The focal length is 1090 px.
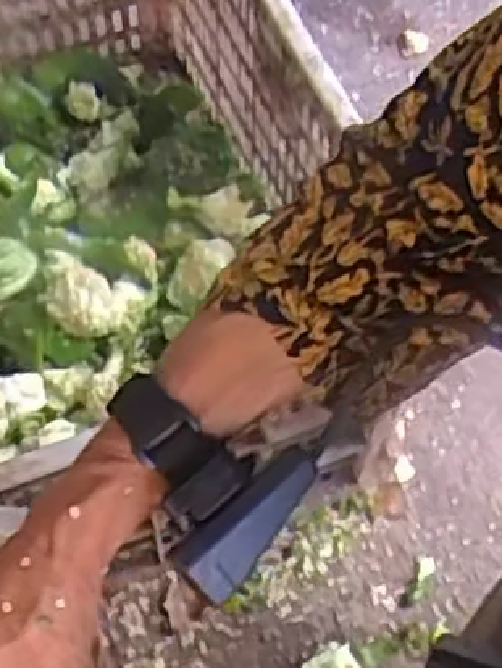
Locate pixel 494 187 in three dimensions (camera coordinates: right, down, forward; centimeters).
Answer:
(8.8, -5.3, 39.4)

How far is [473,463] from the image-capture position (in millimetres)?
964

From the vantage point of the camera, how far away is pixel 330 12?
1.297 m

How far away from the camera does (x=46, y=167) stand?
3.388 ft

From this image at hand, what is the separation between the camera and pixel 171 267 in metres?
0.882

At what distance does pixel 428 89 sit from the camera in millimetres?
428

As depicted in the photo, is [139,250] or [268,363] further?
[139,250]

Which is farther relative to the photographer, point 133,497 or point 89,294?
point 89,294

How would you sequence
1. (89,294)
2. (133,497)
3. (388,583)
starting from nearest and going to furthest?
(133,497), (89,294), (388,583)

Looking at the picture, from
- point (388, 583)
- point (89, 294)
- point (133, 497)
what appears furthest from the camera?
point (388, 583)

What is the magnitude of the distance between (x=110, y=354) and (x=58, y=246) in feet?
0.368

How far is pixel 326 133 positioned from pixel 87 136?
1.102ft

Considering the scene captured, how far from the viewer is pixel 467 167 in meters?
0.402

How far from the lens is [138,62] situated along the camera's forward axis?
1230 mm

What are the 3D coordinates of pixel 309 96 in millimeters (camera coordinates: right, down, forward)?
(43, -178, 817)

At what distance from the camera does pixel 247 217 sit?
2.935 ft

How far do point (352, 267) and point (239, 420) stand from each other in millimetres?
79

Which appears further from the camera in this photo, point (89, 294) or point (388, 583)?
point (388, 583)

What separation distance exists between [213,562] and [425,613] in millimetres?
521

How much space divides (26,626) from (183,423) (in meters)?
0.101

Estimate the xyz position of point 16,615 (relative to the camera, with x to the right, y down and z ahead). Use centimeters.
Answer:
(-9.3, 11.1, 43.4)

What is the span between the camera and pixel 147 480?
1.466ft

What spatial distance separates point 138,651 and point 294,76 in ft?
1.544
